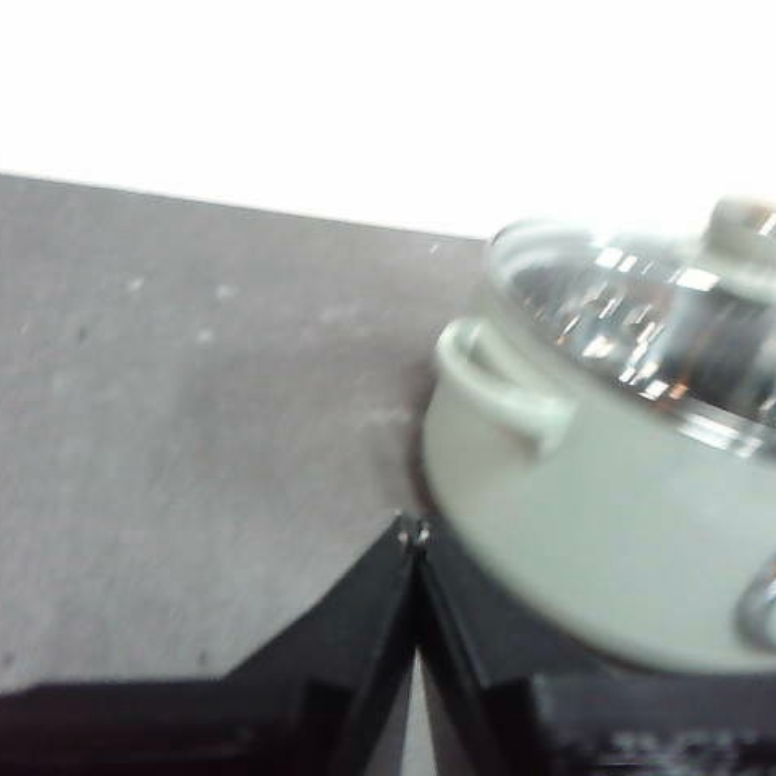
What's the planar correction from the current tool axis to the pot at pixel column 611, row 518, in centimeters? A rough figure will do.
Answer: It's 8 cm to the right and 8 cm down.
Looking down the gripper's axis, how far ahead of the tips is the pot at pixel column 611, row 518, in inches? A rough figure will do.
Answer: I'd say 6 in.
